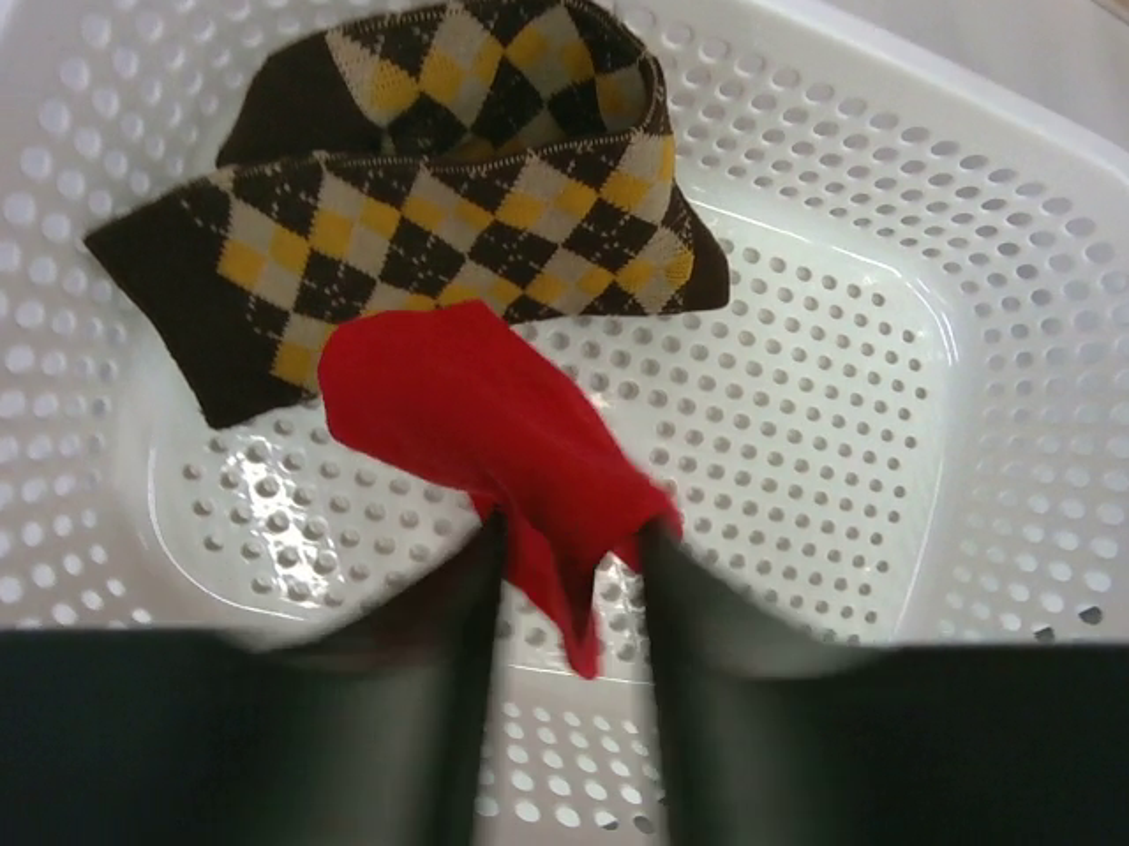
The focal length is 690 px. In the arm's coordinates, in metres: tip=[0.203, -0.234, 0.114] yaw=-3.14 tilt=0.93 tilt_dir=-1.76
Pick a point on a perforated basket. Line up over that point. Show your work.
Perforated basket: at (988, 443)
Spot straight below the gripper: (566, 512)
Gap right in the image ≈ 0.198 m
Gap up in the image ≈ 0.015 m
Image right, in the arm's axes = (cos(yaw), sin(yaw)) = (cos(-3.14), sin(-3.14)) = (-1.000, -0.002)
Image up, in the arm's axes = (-sin(yaw), cos(yaw)) = (0.002, -1.000)
Move = gap right × image right + gap up × image up = 0.198 × (-1.000, -0.002) + 0.015 × (0.002, -1.000) = (-0.198, -0.015) m
Goal = tip + move = (0.203, -0.234) + (-0.198, -0.015) = (0.005, -0.249) m
Distance to move = √((-0.198)² + (-0.015)²) = 0.199 m
Already lined up (within 0.02 m)? 0.199 ≥ 0.02, so no
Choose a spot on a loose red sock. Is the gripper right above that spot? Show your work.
Loose red sock: at (478, 415)
Spot straight below the gripper: (566, 512)
Gap right in the image ≈ -0.020 m
Gap up in the image ≈ 0.021 m
Image right, in the arm's axes = (cos(yaw), sin(yaw)) = (cos(-3.14), sin(-3.14)) = (-1.000, -0.002)
Image up, in the arm's axes = (-sin(yaw), cos(yaw)) = (0.002, -1.000)
Move = gap right × image right + gap up × image up = -0.020 × (-1.000, -0.002) + 0.021 × (0.002, -1.000) = (0.020, -0.021) m
Goal = tip + move = (0.203, -0.234) + (0.020, -0.021) = (0.223, -0.255) m
Distance to move = √(0.020² + (-0.021)²) = 0.029 m
Lined up (within 0.02 m)? 0.029 ≥ 0.02, so no
